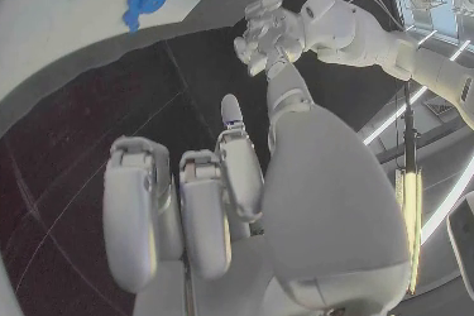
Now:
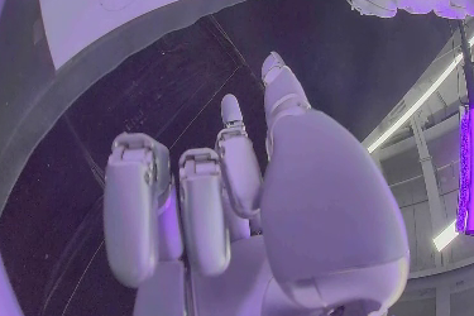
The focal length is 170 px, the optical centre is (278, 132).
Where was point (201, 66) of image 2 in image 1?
[138, 87]
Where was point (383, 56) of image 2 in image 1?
[328, 105]
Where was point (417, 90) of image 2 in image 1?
[359, 135]
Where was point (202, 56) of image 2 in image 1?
[141, 75]
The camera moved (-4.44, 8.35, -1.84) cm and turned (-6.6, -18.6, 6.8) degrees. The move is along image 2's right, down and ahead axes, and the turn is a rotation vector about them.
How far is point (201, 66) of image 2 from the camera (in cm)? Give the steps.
Same point in image 1: (138, 87)
Lens distortion: too large to triangulate
Depth by eye ≈ 77.0 cm
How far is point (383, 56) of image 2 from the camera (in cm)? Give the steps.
Same point in image 1: (328, 105)
Lens distortion: too large to triangulate
Depth by eye ≈ 104.1 cm
